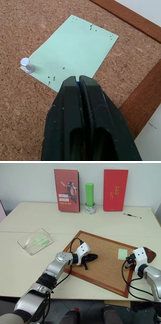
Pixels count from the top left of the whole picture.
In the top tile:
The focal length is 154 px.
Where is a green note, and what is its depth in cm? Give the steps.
Position in the image: (73, 54)
Endpoints: (48, 38), (96, 70)
Apparent size = √((96 - 48)² + (70 - 38)²) = 58 px
Actual size ≈ 4.9 cm
Distance = focal length · actual size / apparent size = 154 · 4.9 / 58 = 13.0 cm
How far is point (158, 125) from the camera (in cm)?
10.5
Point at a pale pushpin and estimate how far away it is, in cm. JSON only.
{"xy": [27, 65], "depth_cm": 10.5}
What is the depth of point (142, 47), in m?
0.131
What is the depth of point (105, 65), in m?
0.120
